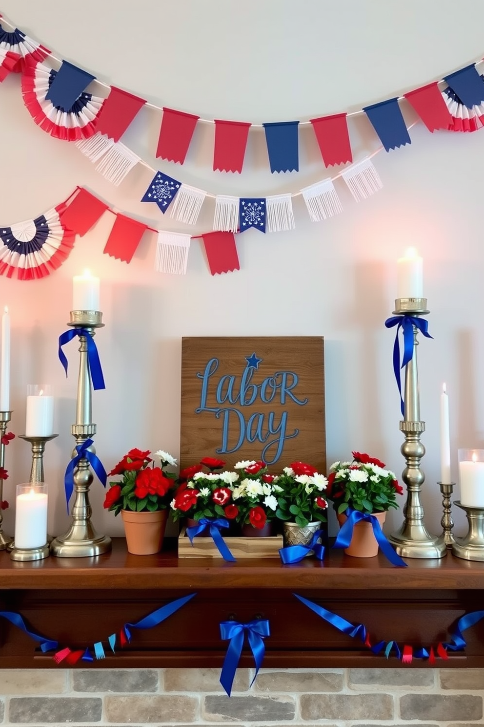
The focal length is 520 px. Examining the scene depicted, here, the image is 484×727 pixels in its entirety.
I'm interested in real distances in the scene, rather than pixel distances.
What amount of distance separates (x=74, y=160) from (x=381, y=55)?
799 mm

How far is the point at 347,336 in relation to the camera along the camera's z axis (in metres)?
1.25

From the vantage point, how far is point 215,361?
1206 millimetres

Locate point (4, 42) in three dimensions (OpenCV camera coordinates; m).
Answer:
(-0.56, -0.76, 1.22)

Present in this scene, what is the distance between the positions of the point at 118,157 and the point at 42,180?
0.20 metres

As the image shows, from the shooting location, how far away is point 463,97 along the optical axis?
1.24m

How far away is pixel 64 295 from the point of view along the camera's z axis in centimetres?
126

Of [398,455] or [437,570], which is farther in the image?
[398,455]

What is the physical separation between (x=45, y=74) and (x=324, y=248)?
0.78 meters

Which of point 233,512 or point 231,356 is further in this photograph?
point 231,356

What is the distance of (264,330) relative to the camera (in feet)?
4.08

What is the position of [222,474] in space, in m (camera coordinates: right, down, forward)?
(-0.04, 0.23, 1.07)

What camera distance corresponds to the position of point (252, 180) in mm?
1271

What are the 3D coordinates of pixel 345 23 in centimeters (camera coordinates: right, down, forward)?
(26, -84, 128)

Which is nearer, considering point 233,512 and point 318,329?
point 233,512

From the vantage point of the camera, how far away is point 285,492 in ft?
3.48

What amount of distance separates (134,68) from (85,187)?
1.04 ft

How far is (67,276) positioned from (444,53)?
108 centimetres

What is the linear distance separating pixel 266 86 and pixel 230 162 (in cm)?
22

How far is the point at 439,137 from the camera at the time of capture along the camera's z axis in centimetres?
128

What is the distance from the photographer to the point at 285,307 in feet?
4.09
